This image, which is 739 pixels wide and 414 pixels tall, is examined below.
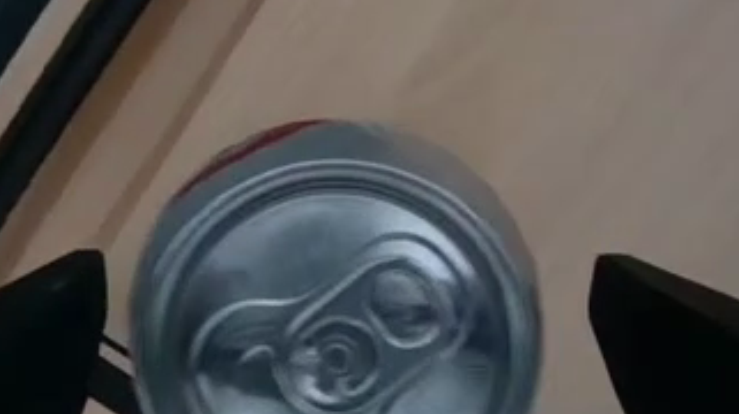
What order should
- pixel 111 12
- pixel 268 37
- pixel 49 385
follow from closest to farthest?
pixel 49 385, pixel 268 37, pixel 111 12

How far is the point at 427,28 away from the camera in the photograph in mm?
215

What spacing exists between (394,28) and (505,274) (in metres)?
0.131

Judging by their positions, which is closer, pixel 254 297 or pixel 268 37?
pixel 254 297

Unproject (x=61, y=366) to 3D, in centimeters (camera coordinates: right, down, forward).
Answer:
(-3.7, 1.9, 8.7)

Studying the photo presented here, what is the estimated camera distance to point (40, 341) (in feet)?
0.265

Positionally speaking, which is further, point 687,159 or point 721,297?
point 687,159

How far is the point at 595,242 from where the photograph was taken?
22.5cm

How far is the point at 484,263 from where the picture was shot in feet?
0.322

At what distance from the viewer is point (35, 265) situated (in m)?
0.359

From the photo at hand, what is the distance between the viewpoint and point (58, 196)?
1.165 ft

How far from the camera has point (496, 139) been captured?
0.220 metres

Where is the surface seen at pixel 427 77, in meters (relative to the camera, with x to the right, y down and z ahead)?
(0.016, -0.038, 0.217)

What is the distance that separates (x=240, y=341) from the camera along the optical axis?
97mm

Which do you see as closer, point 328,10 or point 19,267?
point 328,10

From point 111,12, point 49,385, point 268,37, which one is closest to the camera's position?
point 49,385

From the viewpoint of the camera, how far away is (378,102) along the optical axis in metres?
0.215

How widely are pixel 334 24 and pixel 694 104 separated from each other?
4.18 inches

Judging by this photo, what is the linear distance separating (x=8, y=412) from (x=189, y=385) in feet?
0.086

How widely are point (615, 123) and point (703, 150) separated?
0.027 metres

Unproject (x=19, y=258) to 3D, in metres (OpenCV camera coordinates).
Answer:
(-0.175, 0.026, 0.357)

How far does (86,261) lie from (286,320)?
0.028 metres
